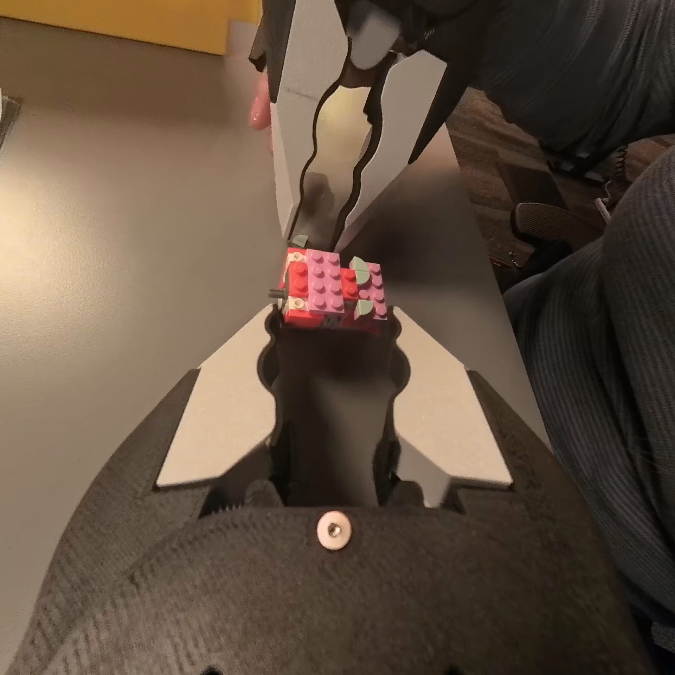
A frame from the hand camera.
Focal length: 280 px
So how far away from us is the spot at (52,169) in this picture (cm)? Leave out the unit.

14.3

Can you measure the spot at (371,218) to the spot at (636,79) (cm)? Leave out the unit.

23.8

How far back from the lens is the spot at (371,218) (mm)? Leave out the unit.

211

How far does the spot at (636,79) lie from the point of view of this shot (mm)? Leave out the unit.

222

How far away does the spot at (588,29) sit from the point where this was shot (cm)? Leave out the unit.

19.6

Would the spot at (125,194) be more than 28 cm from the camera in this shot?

No.

